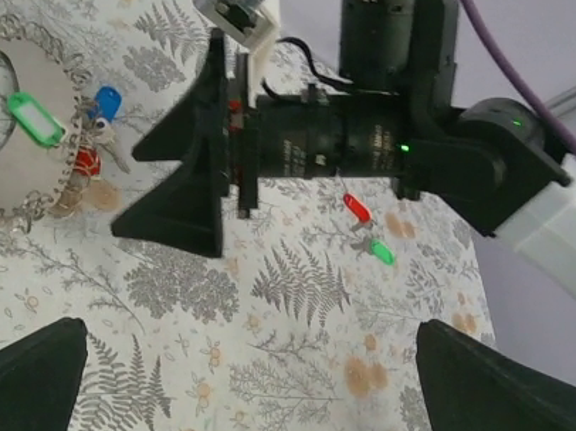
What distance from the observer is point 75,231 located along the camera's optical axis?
1.399 feet

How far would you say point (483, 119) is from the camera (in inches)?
12.67

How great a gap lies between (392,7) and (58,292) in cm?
29.4

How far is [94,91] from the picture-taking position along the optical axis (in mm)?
501

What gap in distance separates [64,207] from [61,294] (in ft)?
0.238

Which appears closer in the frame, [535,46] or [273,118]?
[273,118]

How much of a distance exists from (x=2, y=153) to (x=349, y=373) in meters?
0.404

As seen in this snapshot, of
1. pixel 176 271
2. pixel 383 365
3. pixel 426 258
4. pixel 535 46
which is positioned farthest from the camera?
pixel 535 46

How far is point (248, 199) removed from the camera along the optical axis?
0.369 metres

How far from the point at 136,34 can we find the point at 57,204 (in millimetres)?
231

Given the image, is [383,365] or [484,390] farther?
[383,365]

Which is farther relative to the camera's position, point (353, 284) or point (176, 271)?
point (353, 284)

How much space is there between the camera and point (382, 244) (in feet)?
2.455

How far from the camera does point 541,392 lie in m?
0.094

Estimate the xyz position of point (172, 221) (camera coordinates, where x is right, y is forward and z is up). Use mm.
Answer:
(-76, 359, -4)

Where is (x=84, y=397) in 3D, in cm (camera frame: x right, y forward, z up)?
(-14.4, 37.5, -12.9)

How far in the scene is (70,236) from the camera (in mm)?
421

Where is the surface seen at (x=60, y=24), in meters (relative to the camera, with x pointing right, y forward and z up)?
(-0.207, 0.503, 0.173)

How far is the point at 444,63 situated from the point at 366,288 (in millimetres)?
389

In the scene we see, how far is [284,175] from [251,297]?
19.9 cm

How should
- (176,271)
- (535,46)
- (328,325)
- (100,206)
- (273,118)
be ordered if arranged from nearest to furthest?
(273,118)
(100,206)
(176,271)
(328,325)
(535,46)

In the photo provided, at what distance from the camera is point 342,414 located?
1.833 ft

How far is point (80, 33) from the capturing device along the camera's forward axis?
0.518m
